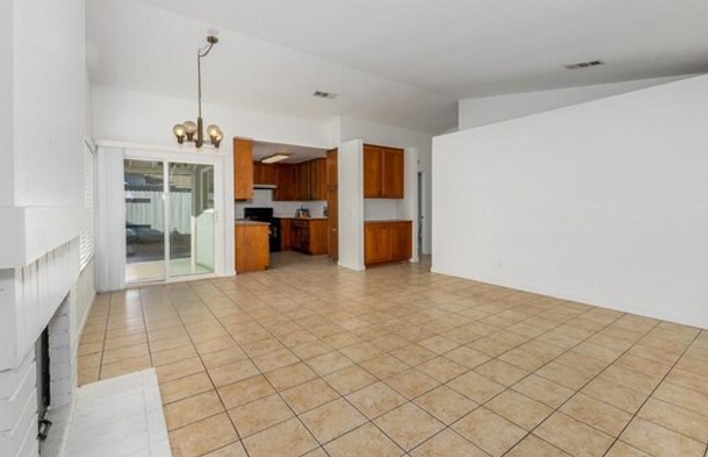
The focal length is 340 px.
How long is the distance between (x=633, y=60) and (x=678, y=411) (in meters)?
3.87

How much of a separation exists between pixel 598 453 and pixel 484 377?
787mm

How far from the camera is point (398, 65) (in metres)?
4.45

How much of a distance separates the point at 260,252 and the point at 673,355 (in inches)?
225

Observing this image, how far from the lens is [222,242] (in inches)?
229

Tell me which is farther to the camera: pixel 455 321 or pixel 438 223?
pixel 438 223

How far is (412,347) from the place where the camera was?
9.47ft

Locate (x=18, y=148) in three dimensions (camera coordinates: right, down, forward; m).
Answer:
(-0.81, -0.19, 0.81)

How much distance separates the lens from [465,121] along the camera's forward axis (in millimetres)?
6186

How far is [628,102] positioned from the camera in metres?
3.89

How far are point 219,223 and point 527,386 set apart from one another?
514 centimetres

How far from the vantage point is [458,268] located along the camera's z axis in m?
5.81

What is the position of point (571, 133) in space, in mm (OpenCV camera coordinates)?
(2765, -1192, 4360)

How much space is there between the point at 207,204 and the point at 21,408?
527cm

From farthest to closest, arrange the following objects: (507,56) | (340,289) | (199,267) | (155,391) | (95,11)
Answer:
(199,267)
(340,289)
(507,56)
(95,11)
(155,391)

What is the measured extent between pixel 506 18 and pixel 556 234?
2748 mm

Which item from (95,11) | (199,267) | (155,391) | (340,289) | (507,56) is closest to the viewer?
(155,391)

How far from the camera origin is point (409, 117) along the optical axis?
23.3 feet

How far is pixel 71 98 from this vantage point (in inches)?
71.1

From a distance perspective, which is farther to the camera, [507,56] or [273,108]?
[273,108]

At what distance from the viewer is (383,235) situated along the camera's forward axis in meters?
6.86

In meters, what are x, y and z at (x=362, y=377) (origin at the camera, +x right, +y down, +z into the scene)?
(0.06, 1.07, 2.38)

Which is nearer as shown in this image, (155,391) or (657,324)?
(155,391)
